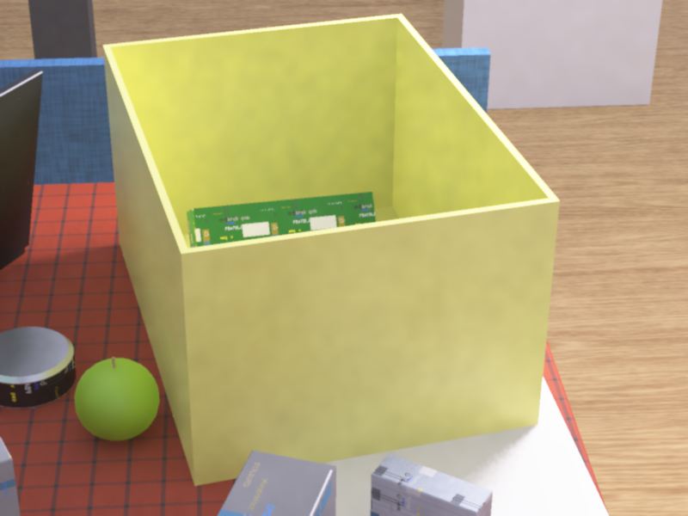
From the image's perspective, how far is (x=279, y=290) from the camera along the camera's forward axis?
3.684ft

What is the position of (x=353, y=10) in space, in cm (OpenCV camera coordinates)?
(2.5, -69.4, 414.1)

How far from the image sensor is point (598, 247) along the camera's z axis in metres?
3.042

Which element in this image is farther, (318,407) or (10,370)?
(10,370)

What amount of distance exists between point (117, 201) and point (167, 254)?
1.119ft

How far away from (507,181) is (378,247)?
16.8 centimetres

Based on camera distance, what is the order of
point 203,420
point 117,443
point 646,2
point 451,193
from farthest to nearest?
point 646,2, point 451,193, point 117,443, point 203,420

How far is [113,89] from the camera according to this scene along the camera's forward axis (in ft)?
4.494

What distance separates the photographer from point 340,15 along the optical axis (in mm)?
4108

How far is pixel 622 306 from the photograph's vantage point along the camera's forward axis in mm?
2851

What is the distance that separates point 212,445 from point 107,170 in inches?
24.38

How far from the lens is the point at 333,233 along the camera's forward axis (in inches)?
43.72

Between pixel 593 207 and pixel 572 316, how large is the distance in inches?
17.18

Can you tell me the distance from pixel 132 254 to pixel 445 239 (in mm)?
390

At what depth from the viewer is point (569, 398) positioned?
2597mm

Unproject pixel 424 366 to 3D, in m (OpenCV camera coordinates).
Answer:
(0.065, 0.089, 1.201)

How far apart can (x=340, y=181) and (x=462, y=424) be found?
1.296ft

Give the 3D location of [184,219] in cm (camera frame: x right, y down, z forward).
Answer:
(-16.5, -4.0, 152.5)

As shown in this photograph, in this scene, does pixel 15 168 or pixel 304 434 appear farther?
pixel 15 168

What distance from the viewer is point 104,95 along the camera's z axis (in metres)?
1.671

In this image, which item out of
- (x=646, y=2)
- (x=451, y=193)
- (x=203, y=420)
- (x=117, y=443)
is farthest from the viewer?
(x=646, y=2)

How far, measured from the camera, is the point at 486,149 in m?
1.281
